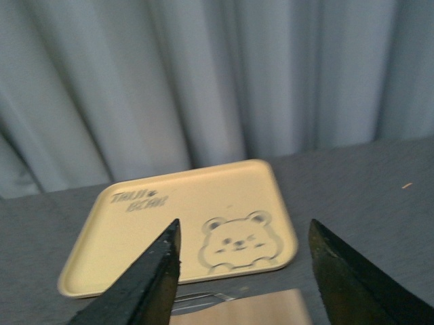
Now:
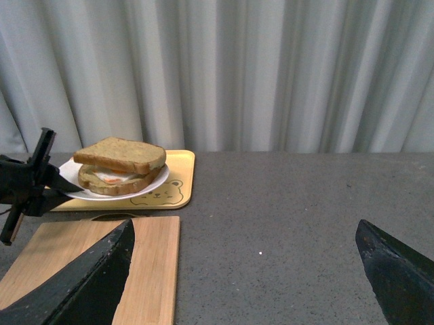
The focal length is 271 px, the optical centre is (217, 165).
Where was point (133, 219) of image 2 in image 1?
[223, 306]
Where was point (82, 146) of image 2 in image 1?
[110, 174]
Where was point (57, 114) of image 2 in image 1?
[71, 139]
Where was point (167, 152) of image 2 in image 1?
[228, 166]
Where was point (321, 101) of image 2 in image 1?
out of view
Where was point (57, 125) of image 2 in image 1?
[74, 156]
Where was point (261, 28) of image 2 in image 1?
out of view
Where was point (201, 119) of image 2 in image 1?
[266, 113]
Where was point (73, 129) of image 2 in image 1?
[95, 156]
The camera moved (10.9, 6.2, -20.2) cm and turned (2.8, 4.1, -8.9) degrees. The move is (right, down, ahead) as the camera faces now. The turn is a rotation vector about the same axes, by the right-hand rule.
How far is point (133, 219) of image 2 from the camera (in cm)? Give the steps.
Match in image 1: (223, 306)
Lens distortion: small
Corrected for the turn = (223, 306) rotated by (-2.8, -4.1, 8.9) degrees = (180, 322)
Disparity in y = 322 - 219 = 103 px
Pixels from centre = 322 - 165 = 157 px
Depth = (focal length * move down - pixels from centre * move ahead) / disparity = (271 * 6.2 - 157 * (-20.2)) / 103 = (1680.2 - (-3171.4)) / 103 = 4851.6 / 103 = 47.1 cm
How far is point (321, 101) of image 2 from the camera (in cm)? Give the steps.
Match in image 1: out of view, so can't triangulate
Estimated depth: about 66.3 cm
